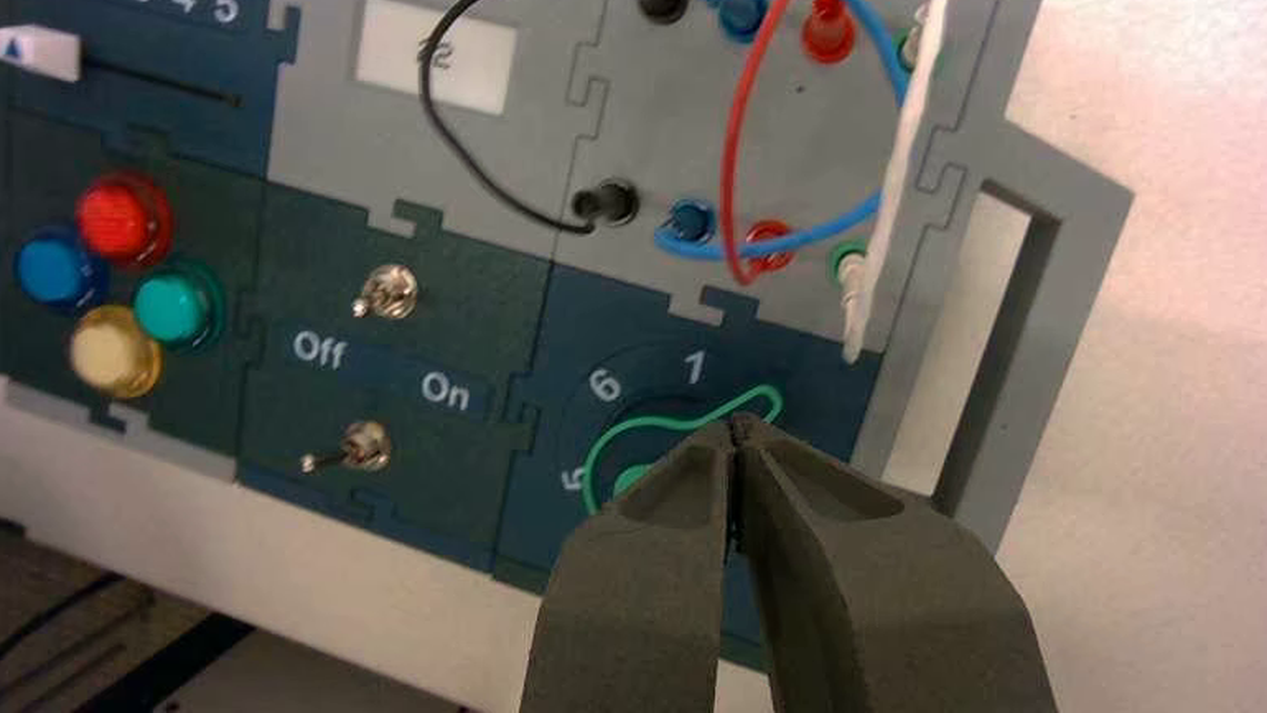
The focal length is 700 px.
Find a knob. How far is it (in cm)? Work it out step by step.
Location: (114, 354)
Endpoints: (83, 319), (146, 393)
Size in pixels = √((146 - 83)² + (393 - 319)²) = 97 px
True size ≈ 3.2 cm
Depth = focal length · true size / size in pixels = 700 · 3.2 / 97 = 23.1 cm
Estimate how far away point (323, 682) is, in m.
0.552
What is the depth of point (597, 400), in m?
0.212
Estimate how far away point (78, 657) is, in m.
1.405
